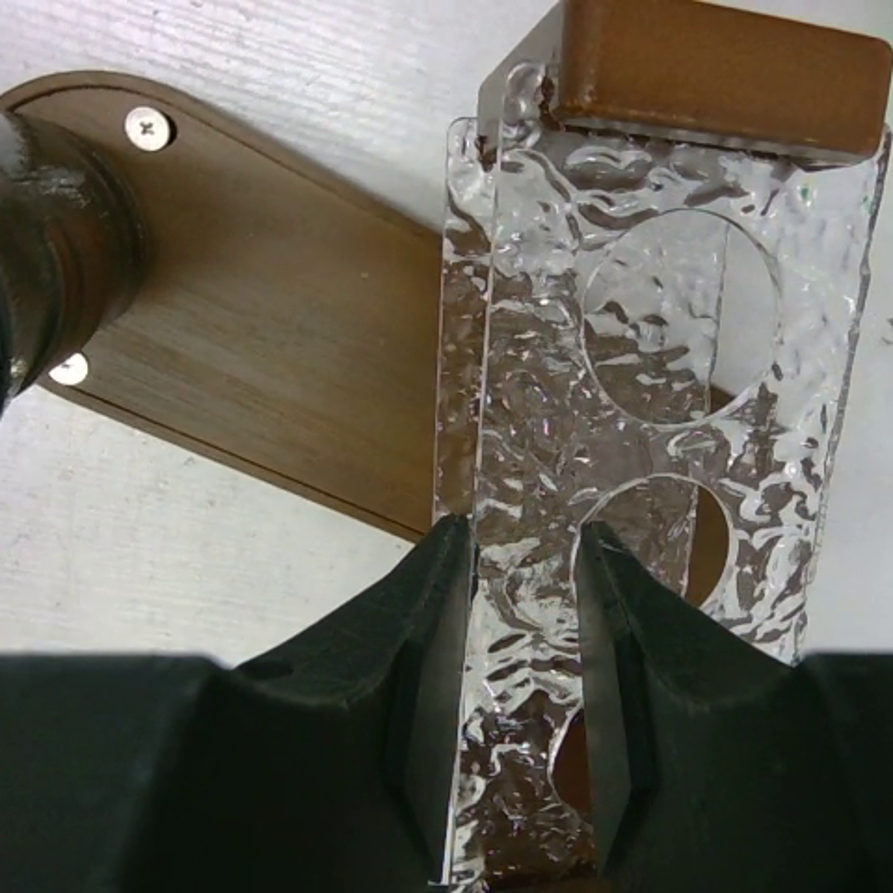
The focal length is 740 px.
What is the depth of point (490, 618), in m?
0.139
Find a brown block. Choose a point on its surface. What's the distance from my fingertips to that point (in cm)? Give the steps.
Where the fingertips would meet: at (521, 536), depth ≈ 14.9 cm
Brown block: at (674, 69), depth ≈ 11.2 cm
Forward = object depth - fingertip depth = 11.2 - 14.9 = -3.7 cm
Right of the fingertips ≈ 2.4 cm
Down from the fingertips ≈ -7.6 cm
Straight-line distance = √(forward² + right² + down²) = √((-3.7)² + 2.4² + (-7.6)²) = 8.8 cm
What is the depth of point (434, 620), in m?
0.093
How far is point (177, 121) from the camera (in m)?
0.205
